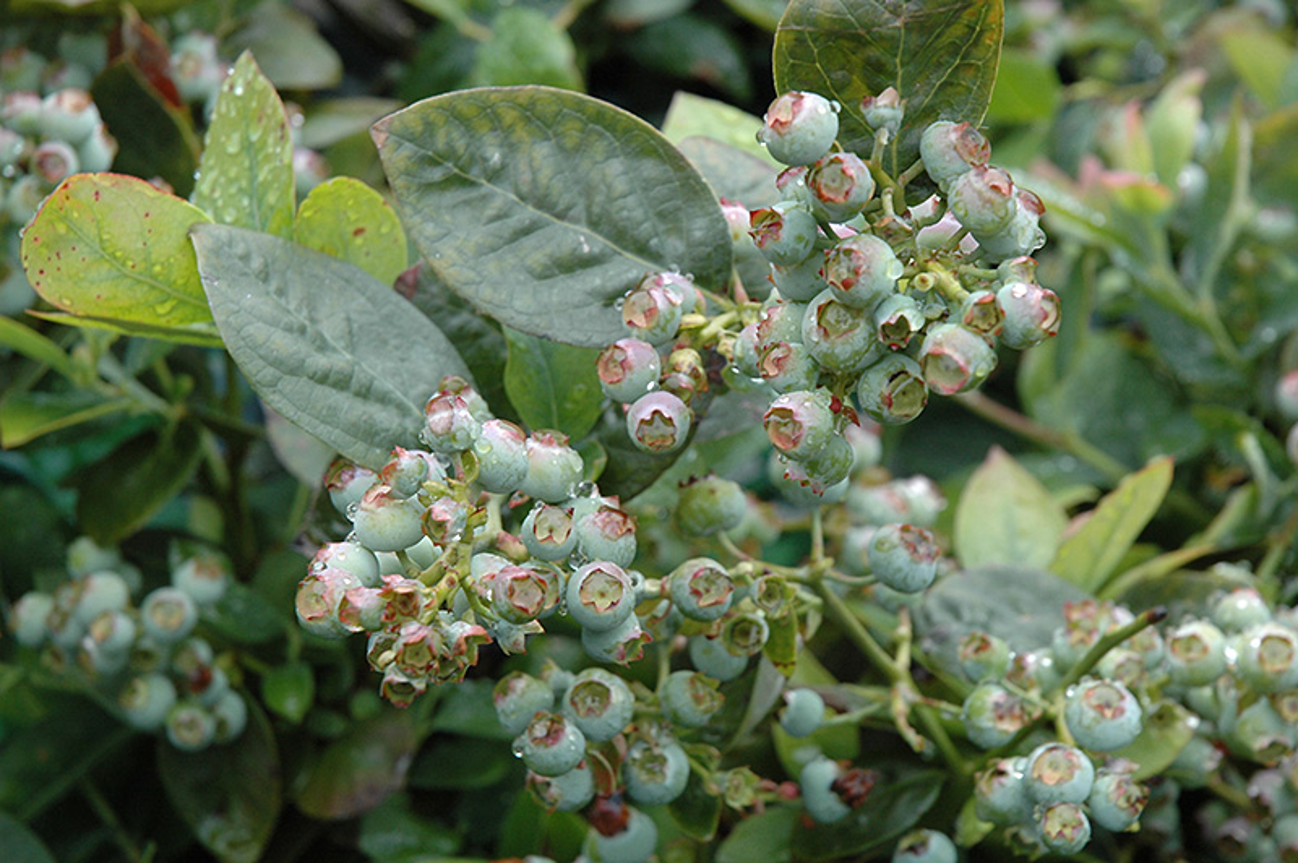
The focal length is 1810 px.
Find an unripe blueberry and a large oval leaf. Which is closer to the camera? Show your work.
Unripe blueberry: pixel (799, 127), depth ≈ 24.2 cm
Large oval leaf: pixel (549, 205), depth ≈ 27.8 cm
Compare the depths: 24.2 < 27.8
Closer: unripe blueberry
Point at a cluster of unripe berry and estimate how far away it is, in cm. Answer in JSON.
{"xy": [844, 292], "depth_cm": 23.9}
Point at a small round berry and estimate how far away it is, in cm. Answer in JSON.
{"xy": [954, 359], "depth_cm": 23.6}
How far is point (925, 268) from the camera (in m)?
0.248
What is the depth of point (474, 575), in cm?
24.9
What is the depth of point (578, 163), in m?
0.279
